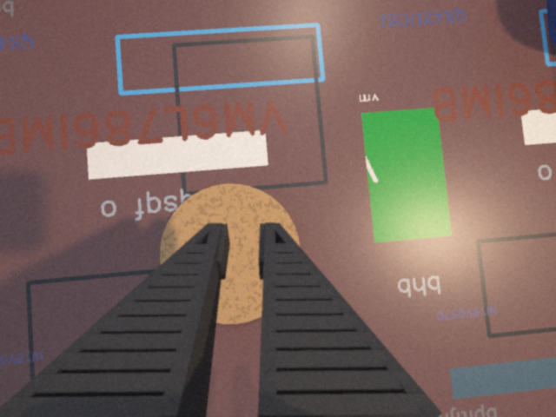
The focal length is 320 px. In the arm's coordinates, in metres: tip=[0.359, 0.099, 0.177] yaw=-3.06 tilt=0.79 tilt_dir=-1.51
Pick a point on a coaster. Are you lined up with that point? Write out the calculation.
Coaster: at (243, 238)
Where the gripper would land if lowered straight down: (254, 229)
Error right in the picture ≈ -0.006 m
Error up in the picture ≈ -0.005 m
Picture right, in the arm's axes = (cos(yaw), sin(yaw)) = (cos(-3.06), sin(-3.06)) = (-0.997, -0.082)
Picture up, in the arm's axes = (-sin(yaw), cos(yaw)) = (0.082, -0.997)
Move = error right · picture right + error up · picture up = -0.006 · (-0.997, -0.082) + (-0.005) · (0.082, -0.997) = (0.006, 0.005) m
New position = tip + move = (0.359, 0.099) + (0.006, 0.005) = (0.365, 0.104) m
Length of the move = √(0.006² + 0.005²) = 0.008 m
Lined up (within 0.02 m)? 0.008 < 0.02, so yes
